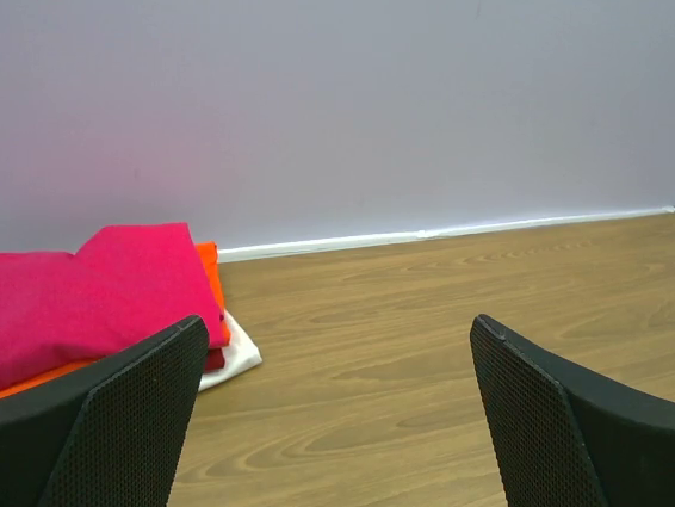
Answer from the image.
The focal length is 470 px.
Could you estimate how far the spot at x=50, y=441 is from the camera? Roughly is fine. Write numbers in words.
Seventy-six millimetres.
Could you estimate how far the spot at x=2, y=90 is from the camera? Roughly is fine. Write numbers in words.
Five hundred twenty millimetres.
Could you estimate how far the spot at x=319, y=319 is from the camera? Roughly is fine. Write numbers in words.
Five hundred eighty-nine millimetres.
Could you estimate how far the spot at x=142, y=135 is from the camera? Roughly is fine. Write numbers in words.
Five hundred eighty-one millimetres.
Could you estimate how far the spot at x=279, y=43 is from the camera? Roughly is fine. Write numbers in words.
Five hundred fifty-six millimetres.
Could you estimate how far the spot at x=261, y=258 is from the camera? Roughly is fine. Write numbers in words.
Six hundred eighty-eight millimetres.
